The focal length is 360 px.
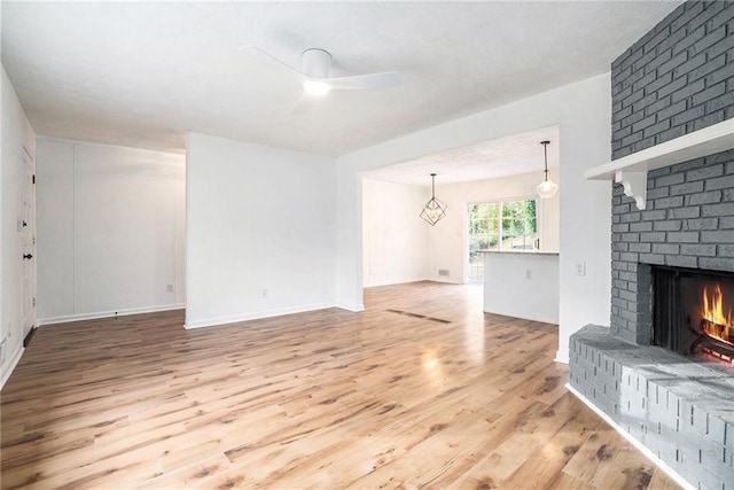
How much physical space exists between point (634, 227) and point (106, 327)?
5.74m

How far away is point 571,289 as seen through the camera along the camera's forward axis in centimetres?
317

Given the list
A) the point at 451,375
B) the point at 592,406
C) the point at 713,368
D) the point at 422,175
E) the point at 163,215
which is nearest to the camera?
the point at 713,368

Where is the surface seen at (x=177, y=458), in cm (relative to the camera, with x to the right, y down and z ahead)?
(-99, 111, 187)

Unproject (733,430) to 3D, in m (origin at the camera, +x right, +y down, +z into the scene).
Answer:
(1.47, 0.75, 1.44)

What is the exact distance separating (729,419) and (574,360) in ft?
3.80

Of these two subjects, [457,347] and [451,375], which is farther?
[457,347]

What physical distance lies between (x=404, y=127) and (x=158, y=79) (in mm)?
2599

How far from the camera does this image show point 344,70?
282cm

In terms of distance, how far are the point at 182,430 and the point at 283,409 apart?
0.60 metres

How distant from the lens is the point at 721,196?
1.87 m

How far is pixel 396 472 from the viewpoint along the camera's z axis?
5.75ft

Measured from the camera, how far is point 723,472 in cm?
149

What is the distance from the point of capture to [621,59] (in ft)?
8.70

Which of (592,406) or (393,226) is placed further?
(393,226)

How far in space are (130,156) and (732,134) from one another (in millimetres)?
6476

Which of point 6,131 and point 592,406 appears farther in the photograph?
point 6,131

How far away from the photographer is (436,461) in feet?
5.99

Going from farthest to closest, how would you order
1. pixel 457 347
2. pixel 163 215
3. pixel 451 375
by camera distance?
pixel 163 215
pixel 457 347
pixel 451 375

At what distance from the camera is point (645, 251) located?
239 cm

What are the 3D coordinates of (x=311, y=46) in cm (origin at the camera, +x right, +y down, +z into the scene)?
(-38, -136, 246)

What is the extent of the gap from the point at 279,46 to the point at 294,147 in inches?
115

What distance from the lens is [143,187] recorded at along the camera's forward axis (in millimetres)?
5531
